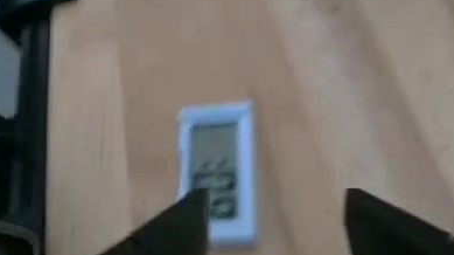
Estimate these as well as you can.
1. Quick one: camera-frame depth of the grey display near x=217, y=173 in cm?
About 17.0 centimetres.
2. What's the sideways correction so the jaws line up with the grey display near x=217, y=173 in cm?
2.1 centimetres left.
